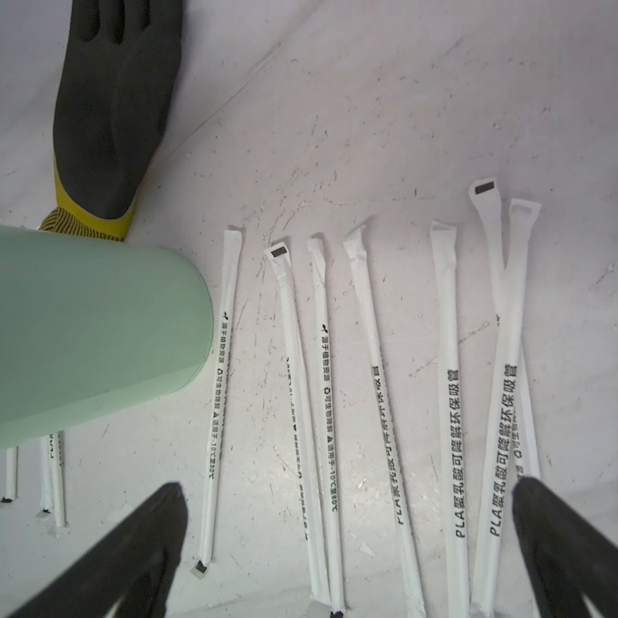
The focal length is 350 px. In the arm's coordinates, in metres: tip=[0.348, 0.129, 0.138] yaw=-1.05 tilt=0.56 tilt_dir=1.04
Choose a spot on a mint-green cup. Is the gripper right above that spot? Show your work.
Mint-green cup: at (20, 331)
Spot straight below the gripper: (408, 395)
Gap right in the image ≈ -0.141 m
Gap up in the image ≈ 0.039 m
Image right, in the arm's axes = (cos(yaw), sin(yaw)) = (cos(-1.05), sin(-1.05)) = (0.498, -0.867)
Image up, in the arm's axes = (-sin(yaw), cos(yaw)) = (0.867, 0.498)
Move = gap right × image right + gap up × image up = -0.141 × (0.498, -0.867) + 0.039 × (0.867, 0.498) = (-0.036, 0.142) m
Goal = tip + move = (0.348, 0.129) + (-0.036, 0.142) = (0.312, 0.271) m
Length of the move = √((-0.036)² + 0.142²) = 0.146 m
Lined up (within 0.02 m)? 0.146 ≥ 0.02, so no
